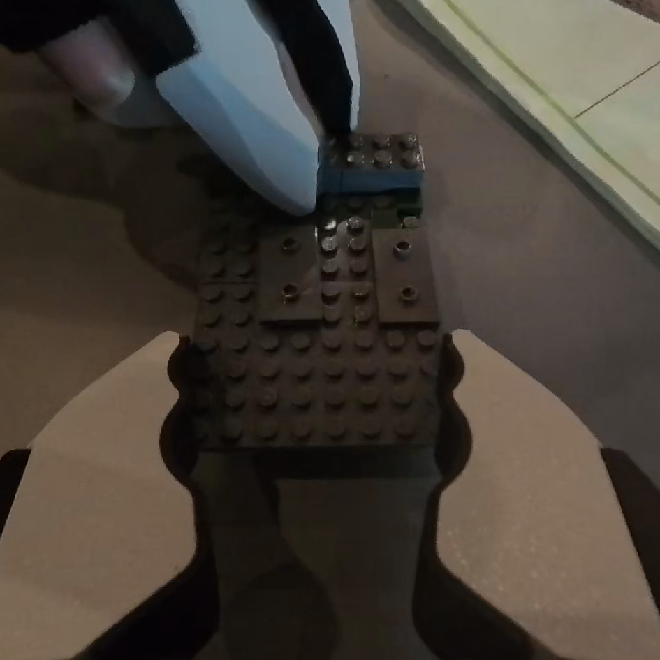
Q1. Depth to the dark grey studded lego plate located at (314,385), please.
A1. The distance from the camera to the dark grey studded lego plate located at (314,385) is 5.5 inches.

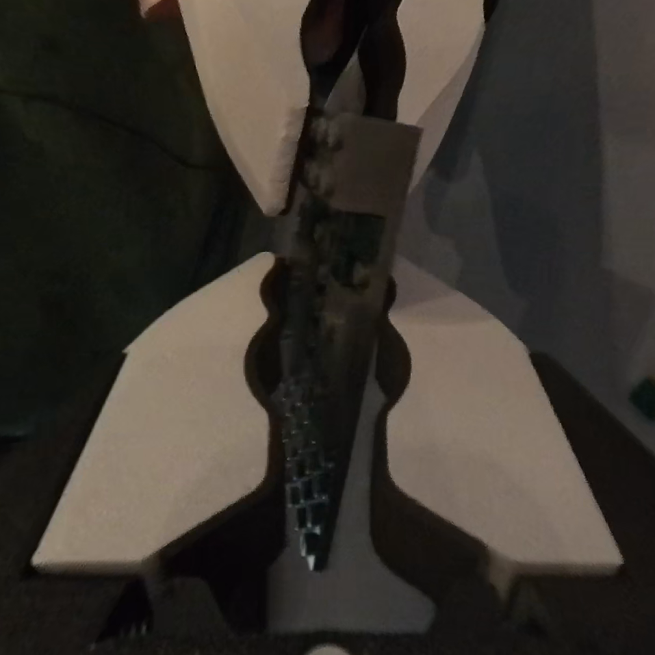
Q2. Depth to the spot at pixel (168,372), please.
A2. The distance from the camera to the spot at pixel (168,372) is 3.6 inches.

